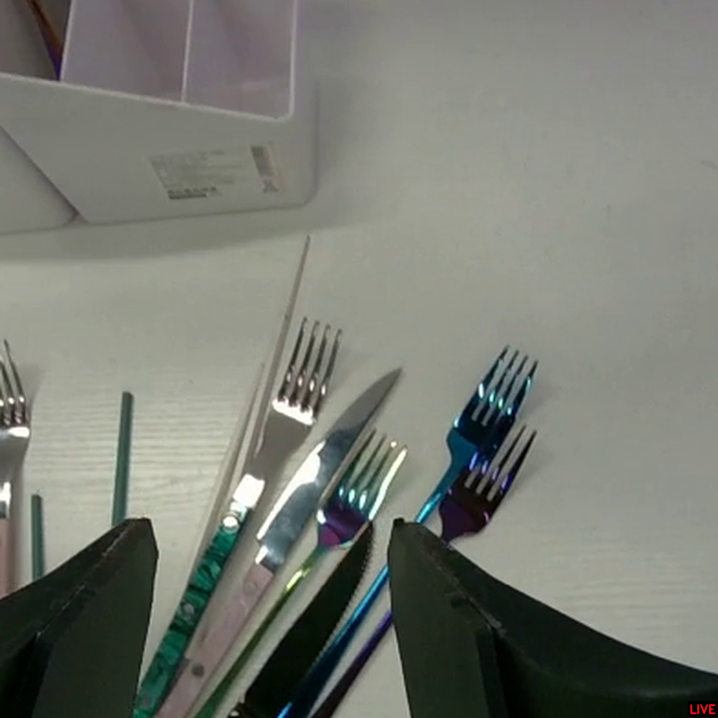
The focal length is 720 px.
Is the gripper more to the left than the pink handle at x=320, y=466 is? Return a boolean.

true

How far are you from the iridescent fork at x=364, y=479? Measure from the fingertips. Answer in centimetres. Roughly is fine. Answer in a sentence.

That's about 21 cm.

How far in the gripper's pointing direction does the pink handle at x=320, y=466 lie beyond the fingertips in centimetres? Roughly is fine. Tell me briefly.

Around 14 cm to go.

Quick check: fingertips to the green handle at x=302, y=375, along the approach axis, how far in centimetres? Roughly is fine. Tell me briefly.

19 cm from the fingertips.

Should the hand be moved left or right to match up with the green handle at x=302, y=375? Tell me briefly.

Right, no doubt.

